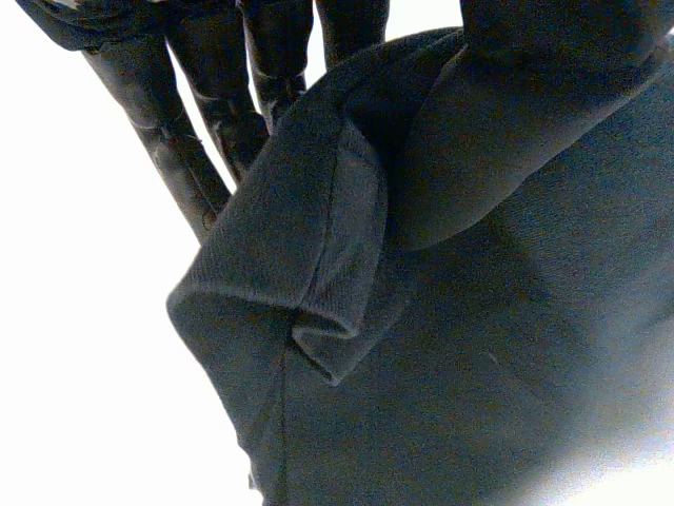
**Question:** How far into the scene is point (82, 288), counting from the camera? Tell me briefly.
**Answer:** Point (82, 288) appears at a camera distance of 21.5 inches.

